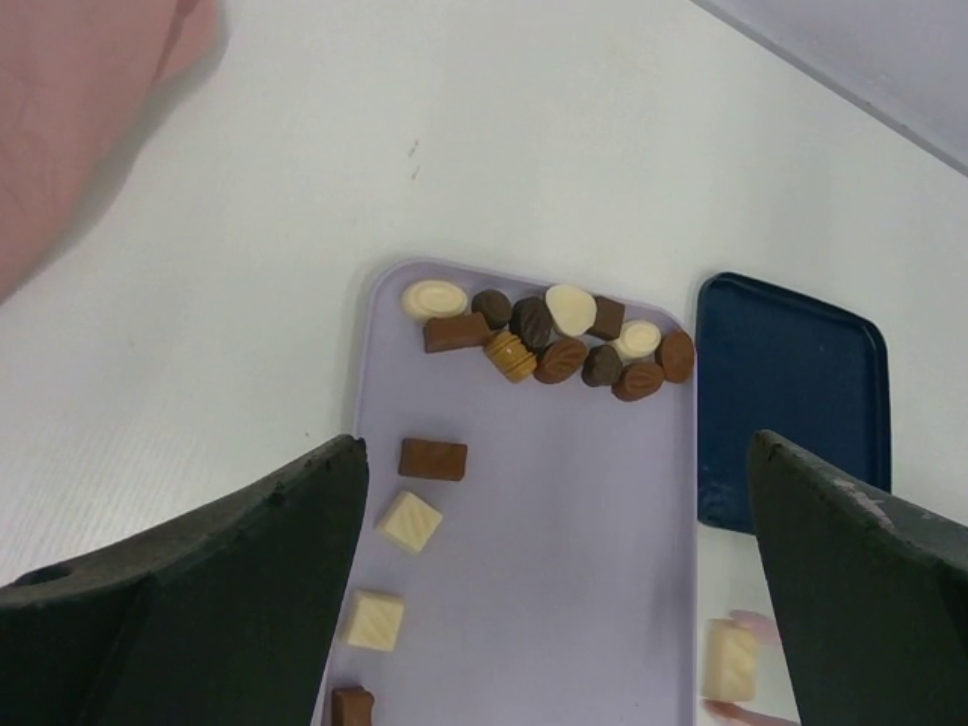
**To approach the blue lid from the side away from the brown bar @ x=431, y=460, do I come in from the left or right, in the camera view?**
right

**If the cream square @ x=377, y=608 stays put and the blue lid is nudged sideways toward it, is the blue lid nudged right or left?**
left

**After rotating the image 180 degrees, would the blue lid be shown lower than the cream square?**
yes

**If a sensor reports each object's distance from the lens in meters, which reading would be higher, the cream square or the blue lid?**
the blue lid

